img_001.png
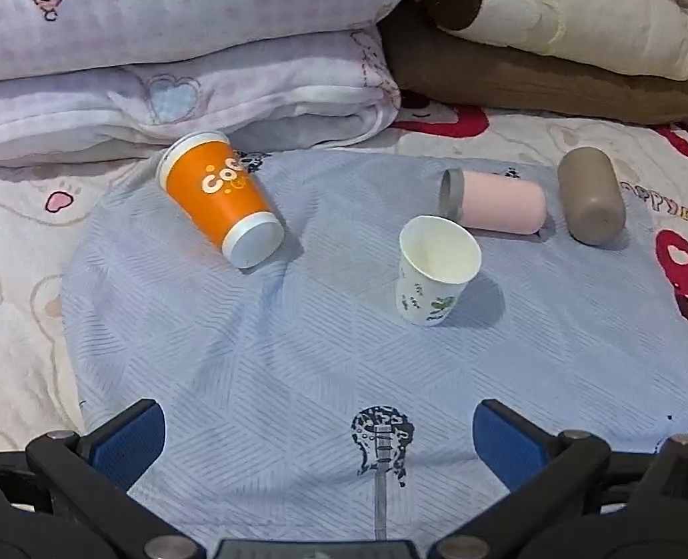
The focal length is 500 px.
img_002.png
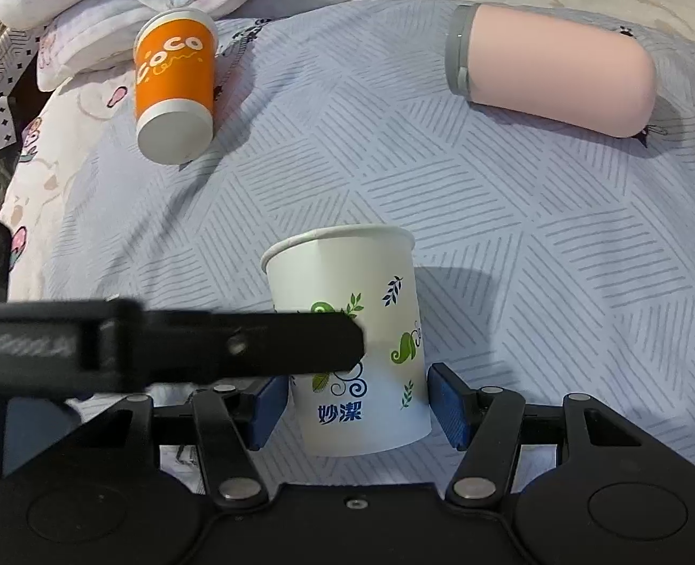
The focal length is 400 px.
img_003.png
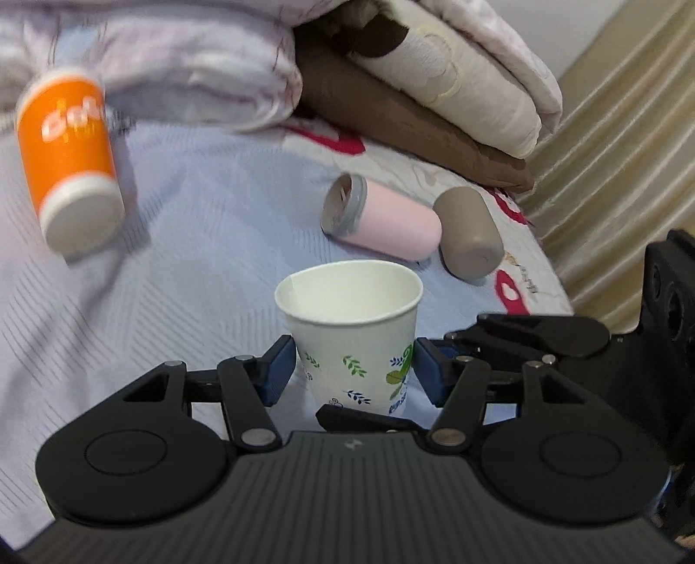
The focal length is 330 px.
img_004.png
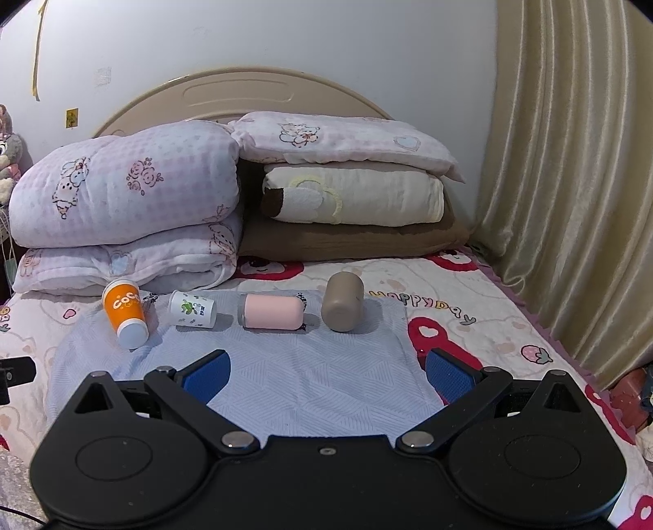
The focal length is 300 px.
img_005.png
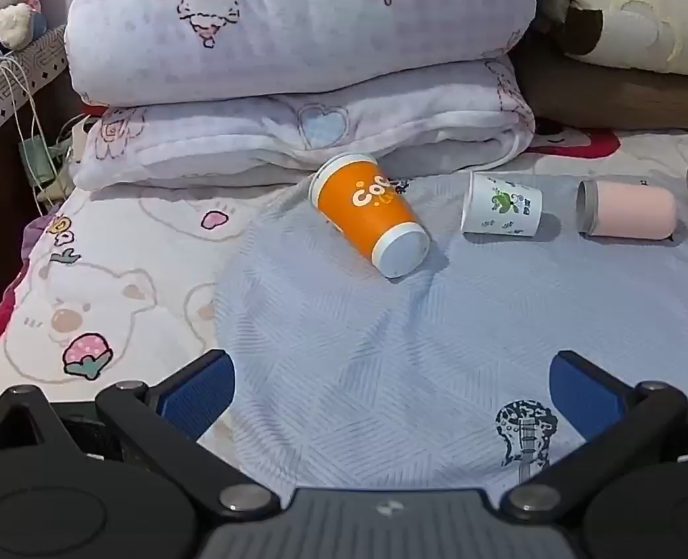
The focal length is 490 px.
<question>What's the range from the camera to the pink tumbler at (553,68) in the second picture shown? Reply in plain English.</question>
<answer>Around 0.159 m.</answer>
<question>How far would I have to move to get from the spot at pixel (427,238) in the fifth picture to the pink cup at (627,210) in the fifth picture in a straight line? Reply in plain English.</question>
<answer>0.222 m</answer>
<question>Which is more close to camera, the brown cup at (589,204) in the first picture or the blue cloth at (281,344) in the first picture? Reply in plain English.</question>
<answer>The nearer one is the blue cloth.</answer>
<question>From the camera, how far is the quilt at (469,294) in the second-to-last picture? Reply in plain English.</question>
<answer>Approximately 0.732 m.</answer>
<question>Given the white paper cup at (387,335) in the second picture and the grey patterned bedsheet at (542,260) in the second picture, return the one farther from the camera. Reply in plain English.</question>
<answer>I'd go with the grey patterned bedsheet.</answer>
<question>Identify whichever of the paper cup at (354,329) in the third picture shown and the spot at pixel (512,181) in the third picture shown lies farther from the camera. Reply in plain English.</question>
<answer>Looks like the spot at pixel (512,181) in the third picture shown.</answer>
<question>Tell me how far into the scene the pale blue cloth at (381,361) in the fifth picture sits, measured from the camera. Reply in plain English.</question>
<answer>About 0.429 m.</answer>
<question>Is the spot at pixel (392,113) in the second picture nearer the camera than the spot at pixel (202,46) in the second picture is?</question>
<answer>Yes</answer>
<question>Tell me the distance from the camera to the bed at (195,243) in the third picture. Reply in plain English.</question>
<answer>Somewhere near 0.220 m.</answer>
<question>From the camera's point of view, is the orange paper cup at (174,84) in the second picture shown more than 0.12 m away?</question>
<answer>Yes</answer>
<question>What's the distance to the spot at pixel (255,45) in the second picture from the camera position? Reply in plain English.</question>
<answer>Maybe 0.318 m.</answer>
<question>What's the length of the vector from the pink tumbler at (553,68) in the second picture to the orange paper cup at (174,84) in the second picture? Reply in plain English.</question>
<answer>That's roughly 0.252 m.</answer>
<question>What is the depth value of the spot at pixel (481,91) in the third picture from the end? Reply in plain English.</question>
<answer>0.489 m or so.</answer>
